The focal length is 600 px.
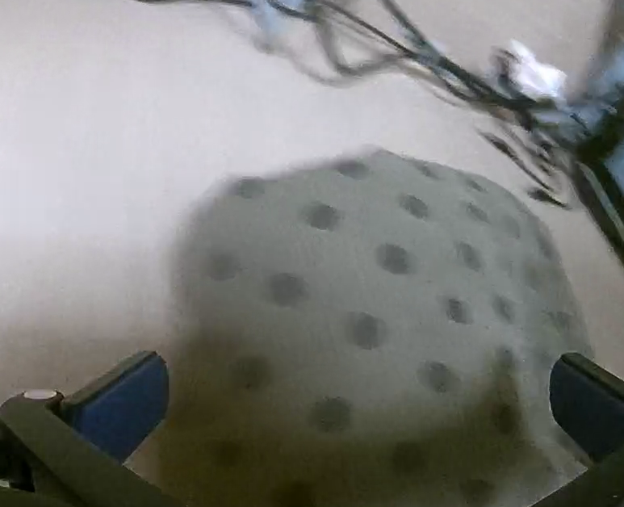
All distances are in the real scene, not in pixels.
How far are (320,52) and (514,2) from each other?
182 millimetres

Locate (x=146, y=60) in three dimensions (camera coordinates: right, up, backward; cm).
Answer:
(-8.6, 9.7, -28.9)

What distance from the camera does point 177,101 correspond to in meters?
0.283

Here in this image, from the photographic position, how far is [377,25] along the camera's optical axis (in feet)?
1.405

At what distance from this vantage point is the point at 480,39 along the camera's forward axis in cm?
47.2

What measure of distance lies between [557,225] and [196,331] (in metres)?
0.342

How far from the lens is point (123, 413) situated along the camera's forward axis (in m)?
0.114

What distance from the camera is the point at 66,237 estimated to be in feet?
0.667

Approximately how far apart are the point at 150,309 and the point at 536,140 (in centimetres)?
39.7

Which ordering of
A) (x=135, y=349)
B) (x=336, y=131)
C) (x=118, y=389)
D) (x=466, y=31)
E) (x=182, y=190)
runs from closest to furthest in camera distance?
(x=118, y=389), (x=135, y=349), (x=182, y=190), (x=336, y=131), (x=466, y=31)

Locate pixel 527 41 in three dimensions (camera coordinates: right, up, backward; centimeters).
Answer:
(18.8, 18.5, -48.0)

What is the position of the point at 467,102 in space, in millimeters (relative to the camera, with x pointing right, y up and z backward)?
(131, 128, -486)

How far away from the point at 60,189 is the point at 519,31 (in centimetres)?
41.0

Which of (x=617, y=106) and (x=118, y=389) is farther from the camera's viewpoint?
(x=617, y=106)

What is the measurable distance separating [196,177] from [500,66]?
1.066 ft

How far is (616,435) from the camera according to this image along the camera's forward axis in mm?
102

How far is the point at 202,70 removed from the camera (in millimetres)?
312

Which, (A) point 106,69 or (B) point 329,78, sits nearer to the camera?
(A) point 106,69

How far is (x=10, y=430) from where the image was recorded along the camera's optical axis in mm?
84

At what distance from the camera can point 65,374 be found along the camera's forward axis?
0.174 m

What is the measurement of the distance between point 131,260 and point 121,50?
0.423 ft

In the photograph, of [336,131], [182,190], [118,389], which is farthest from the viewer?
[336,131]

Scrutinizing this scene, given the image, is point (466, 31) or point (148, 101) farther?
point (466, 31)
